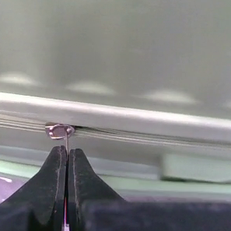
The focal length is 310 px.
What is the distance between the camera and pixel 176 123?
131mm

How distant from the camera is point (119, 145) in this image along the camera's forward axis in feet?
0.518

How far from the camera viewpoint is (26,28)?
0.090 meters

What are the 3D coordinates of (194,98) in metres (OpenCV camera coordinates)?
(0.029, -0.006, 0.119)

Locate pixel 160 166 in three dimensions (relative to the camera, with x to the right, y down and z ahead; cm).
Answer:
(2.6, 3.0, 18.7)

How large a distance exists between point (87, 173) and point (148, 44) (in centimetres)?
4.7

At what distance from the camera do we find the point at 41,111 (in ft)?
0.433

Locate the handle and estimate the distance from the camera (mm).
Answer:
[121,184], 177 mm

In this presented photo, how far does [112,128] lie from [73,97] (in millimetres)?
25

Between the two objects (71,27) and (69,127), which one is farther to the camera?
(69,127)

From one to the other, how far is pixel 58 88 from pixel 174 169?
0.307 feet

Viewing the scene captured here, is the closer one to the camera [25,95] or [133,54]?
[133,54]

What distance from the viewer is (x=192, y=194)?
187 mm

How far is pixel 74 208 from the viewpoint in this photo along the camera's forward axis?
0.077m

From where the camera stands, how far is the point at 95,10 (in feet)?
0.271

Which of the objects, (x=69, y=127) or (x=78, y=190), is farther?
(x=69, y=127)

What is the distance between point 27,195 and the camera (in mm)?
84

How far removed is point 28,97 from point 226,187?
125mm
